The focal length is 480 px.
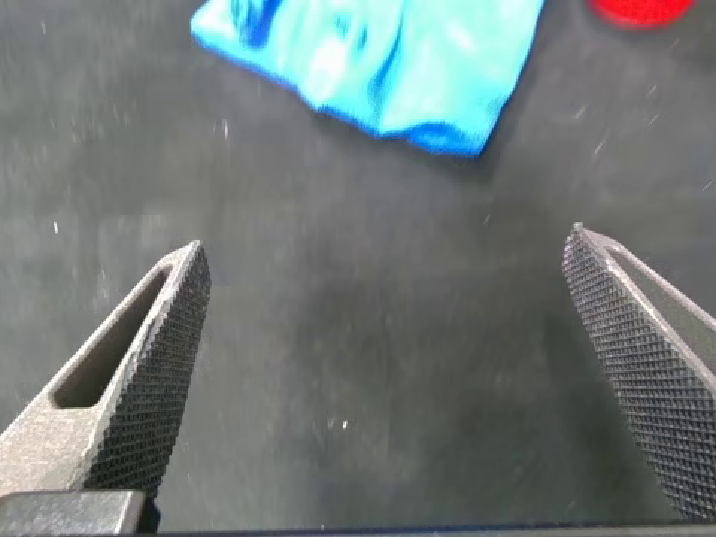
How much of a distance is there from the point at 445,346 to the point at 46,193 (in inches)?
8.13

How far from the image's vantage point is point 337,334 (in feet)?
0.74

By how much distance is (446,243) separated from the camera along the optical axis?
0.24 m

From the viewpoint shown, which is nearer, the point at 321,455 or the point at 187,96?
the point at 321,455

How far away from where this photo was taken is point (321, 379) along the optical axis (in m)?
0.22

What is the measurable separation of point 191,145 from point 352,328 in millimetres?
124

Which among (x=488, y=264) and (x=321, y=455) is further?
(x=488, y=264)

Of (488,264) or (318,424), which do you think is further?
(488,264)

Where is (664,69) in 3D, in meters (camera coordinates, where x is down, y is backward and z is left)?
(-0.118, -0.286, -0.181)

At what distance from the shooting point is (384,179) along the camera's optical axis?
0.821ft

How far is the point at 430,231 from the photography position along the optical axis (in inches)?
9.63

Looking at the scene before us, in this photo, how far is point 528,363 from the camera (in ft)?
0.76

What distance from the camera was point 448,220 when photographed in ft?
0.81

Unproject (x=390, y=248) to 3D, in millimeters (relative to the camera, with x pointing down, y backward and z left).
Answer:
(-10, -240, -16)

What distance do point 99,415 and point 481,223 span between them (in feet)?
0.69

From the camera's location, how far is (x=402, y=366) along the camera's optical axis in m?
0.23

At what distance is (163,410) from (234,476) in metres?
0.13
